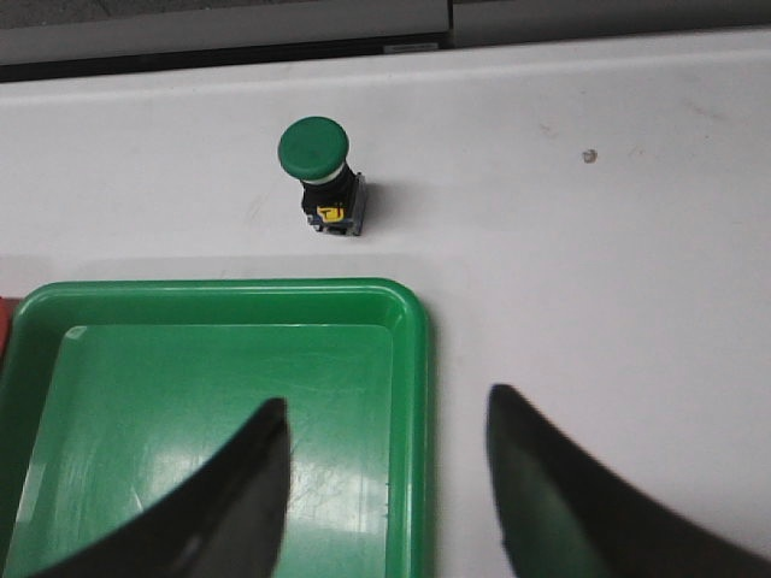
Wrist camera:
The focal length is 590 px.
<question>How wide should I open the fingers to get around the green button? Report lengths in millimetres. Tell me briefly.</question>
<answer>Just about 38 millimetres.</answer>
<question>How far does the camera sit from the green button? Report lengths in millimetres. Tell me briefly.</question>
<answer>Maybe 314 millimetres.</answer>
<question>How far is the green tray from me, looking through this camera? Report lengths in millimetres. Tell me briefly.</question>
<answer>359 millimetres from the camera.</answer>
